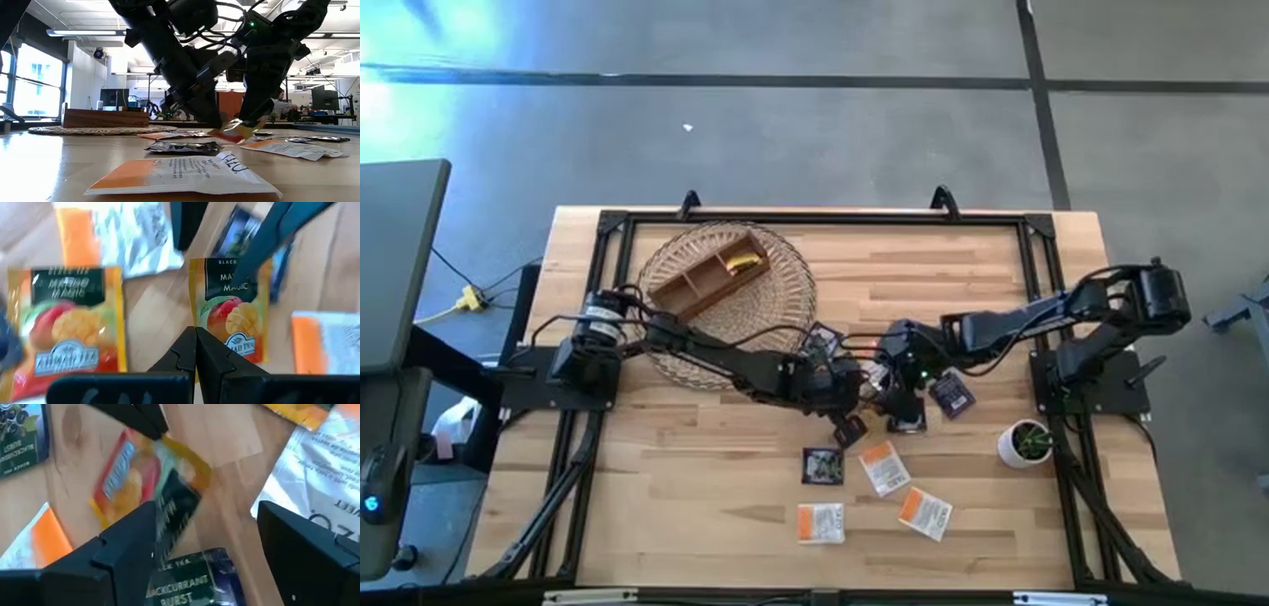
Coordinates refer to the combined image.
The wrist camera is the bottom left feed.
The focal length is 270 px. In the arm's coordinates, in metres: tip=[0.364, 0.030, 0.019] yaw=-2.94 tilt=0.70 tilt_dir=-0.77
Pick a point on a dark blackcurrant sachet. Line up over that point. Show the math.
Dark blackcurrant sachet: pixel (12, 427)
Spot straight below the gripper: (230, 514)
Offset right in the picture ≈ -0.156 m
Offset up in the picture ≈ 0.064 m
Picture right, in the arm's axes = (cos(yaw), sin(yaw)) = (cos(-2.94), sin(-2.94)) = (-0.980, -0.200)
Picture up, in the arm's axes = (-sin(yaw), cos(yaw)) = (0.200, -0.980)
Move = offset right × picture right + offset up × picture up = -0.156 × (-0.980, -0.200) + 0.064 × (0.200, -0.980) = (0.166, -0.032) m
Target = tip + move = (0.364, 0.030) + (0.166, -0.032) = (0.530, -0.002) m
Distance to move = √(0.166² + (-0.032)²) = 0.169 m
Lined up to begin with (within 0.02 m)? 0.169 ≥ 0.02, so no
